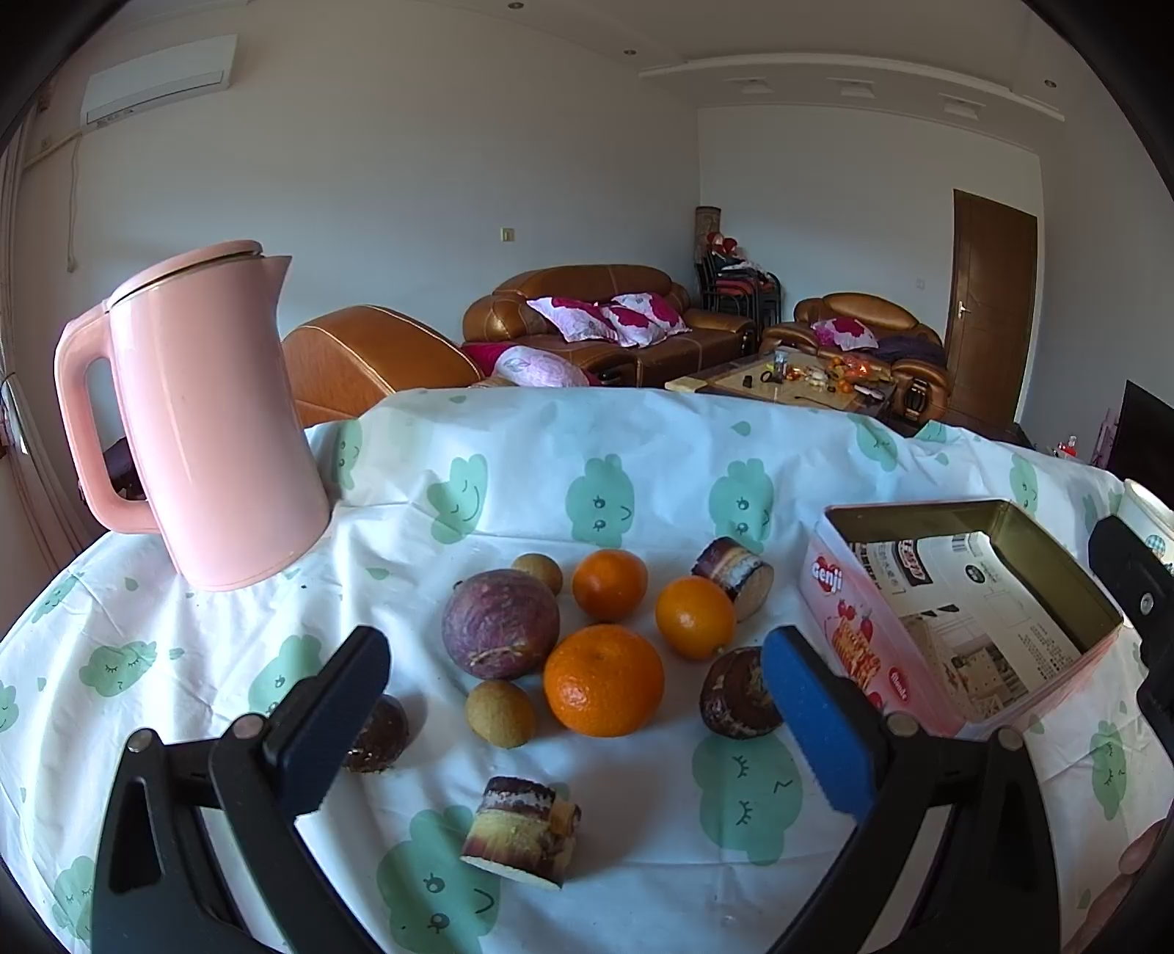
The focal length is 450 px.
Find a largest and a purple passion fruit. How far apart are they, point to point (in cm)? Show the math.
Largest: pixel (604, 679), depth ~ 15.3 cm
Purple passion fruit: pixel (501, 622), depth ~ 16.5 cm
Difference in the image plane ~ 4.2 cm
Depth difference = 16.5 - 15.3 = 1.2 cm
Straight-line distance = sqrt(difference in the image plane**2 + depth difference**2) = sqrt(4.2**2 + 1.2**2) = 4.4 cm
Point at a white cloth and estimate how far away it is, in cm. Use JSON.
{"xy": [661, 470], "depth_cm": 29.2}
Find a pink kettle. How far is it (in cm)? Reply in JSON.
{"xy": [199, 419], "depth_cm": 19.7}
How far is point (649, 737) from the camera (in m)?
0.16
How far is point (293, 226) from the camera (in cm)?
154.5
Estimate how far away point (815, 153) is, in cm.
281.3
